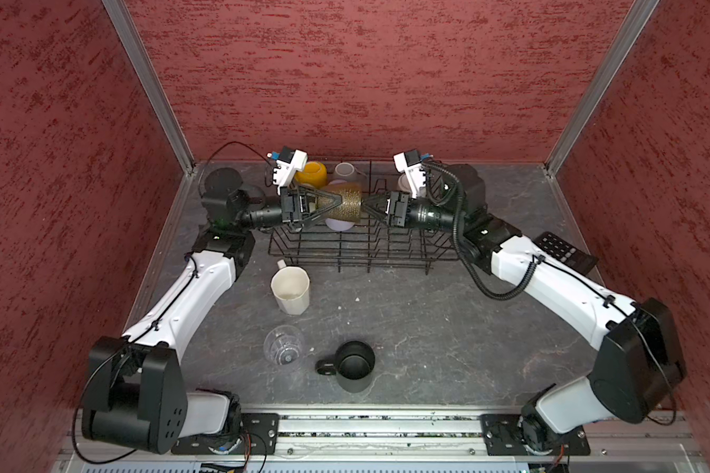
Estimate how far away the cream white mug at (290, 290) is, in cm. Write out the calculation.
Endpoints: (290, 266), (290, 314)
Real size ~ 10.7 cm
Apparent size = 314 - 266 = 48 px
Focal length ~ 380 px
Distance = focal length * real size / apparent size = 380 * 10.7 / 48 = 84.7 cm
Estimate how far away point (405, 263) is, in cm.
100.7
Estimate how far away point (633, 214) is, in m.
0.93
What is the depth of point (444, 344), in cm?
87.5
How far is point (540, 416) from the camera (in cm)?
64.9
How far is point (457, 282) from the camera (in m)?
0.97
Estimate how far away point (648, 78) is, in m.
0.89
